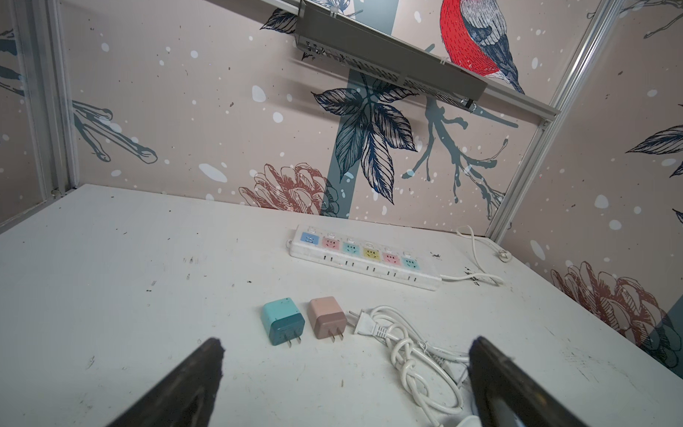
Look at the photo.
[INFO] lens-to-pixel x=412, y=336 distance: 38.2 centimetres
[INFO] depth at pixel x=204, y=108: 54.4 centimetres
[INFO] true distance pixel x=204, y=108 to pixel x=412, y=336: 58.6 centimetres
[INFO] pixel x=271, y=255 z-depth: 46.5 centimetres
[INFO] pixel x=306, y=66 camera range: 56.7 centimetres
